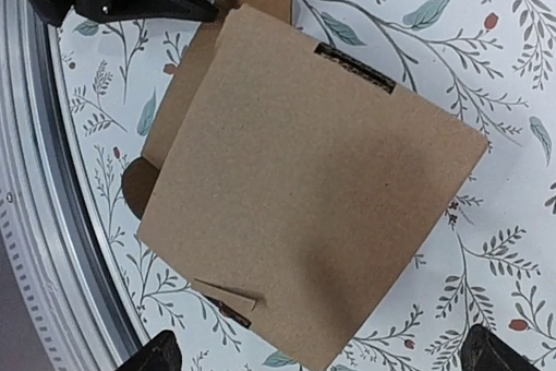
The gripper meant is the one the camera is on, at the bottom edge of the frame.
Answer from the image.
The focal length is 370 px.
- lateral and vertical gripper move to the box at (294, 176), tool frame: 0.9 cm left, 2.9 cm up
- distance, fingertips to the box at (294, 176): 5.9 cm
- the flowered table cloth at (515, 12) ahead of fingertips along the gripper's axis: 11.2 cm
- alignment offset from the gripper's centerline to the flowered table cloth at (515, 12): 9.9 cm right, 8.8 cm up
